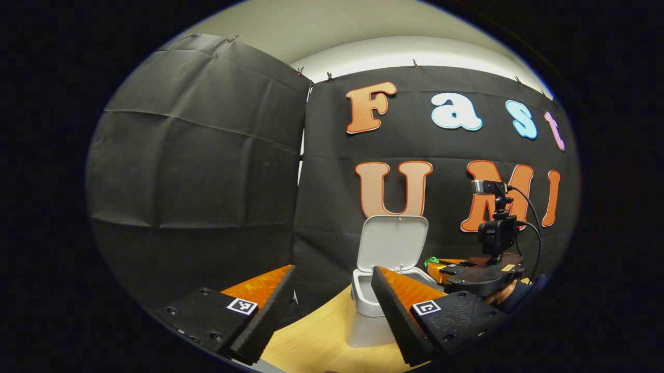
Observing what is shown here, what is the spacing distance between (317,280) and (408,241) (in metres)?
0.621

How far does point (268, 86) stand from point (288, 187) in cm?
61.4

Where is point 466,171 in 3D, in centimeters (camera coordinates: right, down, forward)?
(54.3, -7.7, 50.3)

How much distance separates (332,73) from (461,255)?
1500mm

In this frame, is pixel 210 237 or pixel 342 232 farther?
pixel 342 232

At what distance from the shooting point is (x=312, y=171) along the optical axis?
87.5 cm

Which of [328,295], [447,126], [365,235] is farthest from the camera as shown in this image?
[328,295]

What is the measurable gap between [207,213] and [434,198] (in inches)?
33.70

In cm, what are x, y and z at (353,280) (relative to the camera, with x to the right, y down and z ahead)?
(6.4, 29.8, 40.5)

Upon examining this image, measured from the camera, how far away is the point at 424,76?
1.967 ft

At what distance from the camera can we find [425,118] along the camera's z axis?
2.015 feet

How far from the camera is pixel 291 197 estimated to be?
843 mm

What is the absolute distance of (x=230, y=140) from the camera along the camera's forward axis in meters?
0.520

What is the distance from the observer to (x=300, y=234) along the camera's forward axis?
0.851 metres

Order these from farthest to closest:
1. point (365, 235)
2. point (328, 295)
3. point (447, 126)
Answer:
1. point (328, 295)
2. point (447, 126)
3. point (365, 235)

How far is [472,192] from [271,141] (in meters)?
0.911

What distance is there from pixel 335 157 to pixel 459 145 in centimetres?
61.6

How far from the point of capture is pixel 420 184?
605 mm

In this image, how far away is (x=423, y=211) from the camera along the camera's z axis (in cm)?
60.4

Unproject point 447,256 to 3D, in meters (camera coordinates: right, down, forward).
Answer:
(0.509, 0.339, 0.534)

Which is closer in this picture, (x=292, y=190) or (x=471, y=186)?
(x=471, y=186)

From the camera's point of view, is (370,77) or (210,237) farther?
(370,77)

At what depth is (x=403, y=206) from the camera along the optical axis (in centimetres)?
66.1
